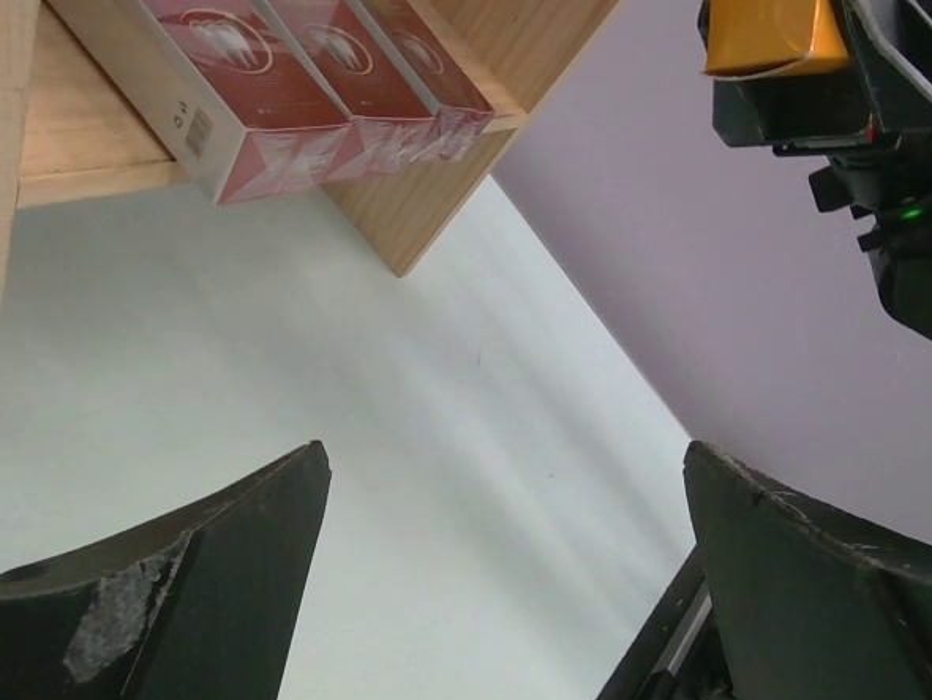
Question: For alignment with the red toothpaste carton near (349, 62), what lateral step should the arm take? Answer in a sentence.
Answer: Lining my fingers up with the red toothpaste carton near (349, 62) takes a sideways move of 2.9 inches left.

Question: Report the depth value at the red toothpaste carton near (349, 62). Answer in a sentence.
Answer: Along the camera's viewing axis, the red toothpaste carton near (349, 62) is 11.7 inches out.

